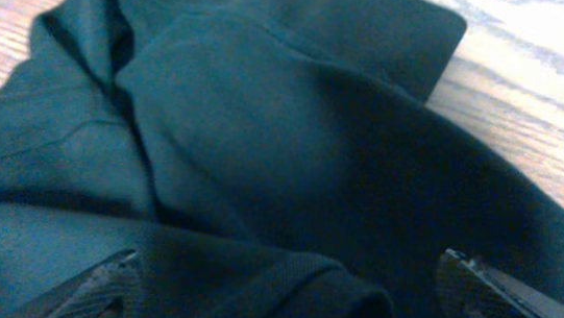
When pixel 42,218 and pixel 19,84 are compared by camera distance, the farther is pixel 19,84.
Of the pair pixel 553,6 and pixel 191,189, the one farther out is pixel 553,6.
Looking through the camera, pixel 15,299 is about 0.121 metres away.
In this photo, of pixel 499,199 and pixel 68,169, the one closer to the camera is pixel 499,199.
